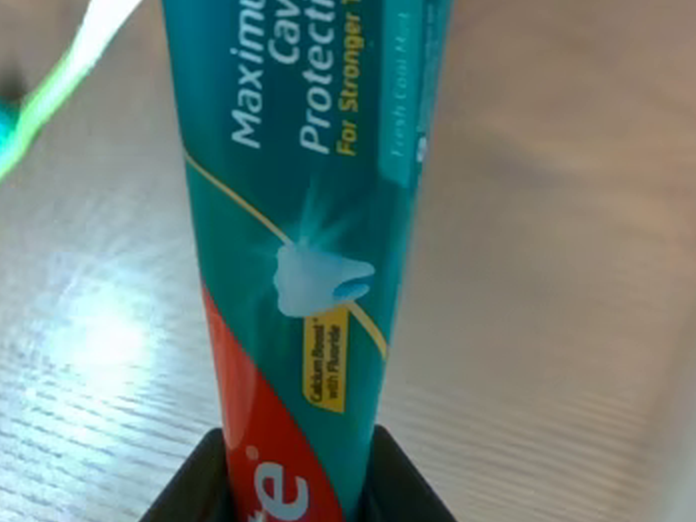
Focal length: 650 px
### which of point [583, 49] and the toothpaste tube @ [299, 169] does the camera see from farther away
point [583, 49]

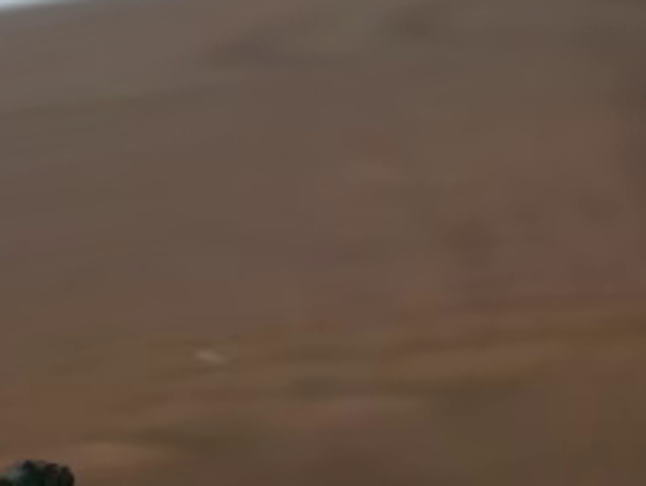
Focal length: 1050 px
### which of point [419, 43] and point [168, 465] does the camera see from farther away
point [419, 43]

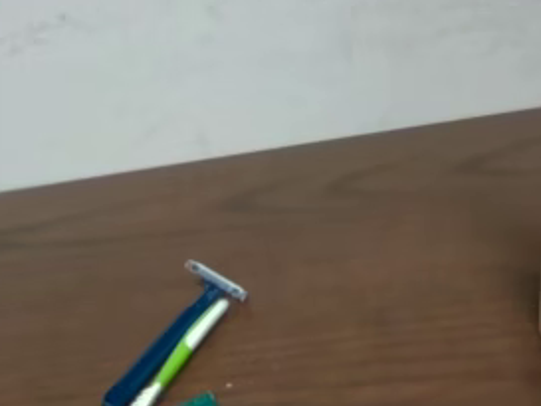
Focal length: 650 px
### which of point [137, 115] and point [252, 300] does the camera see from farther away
point [137, 115]

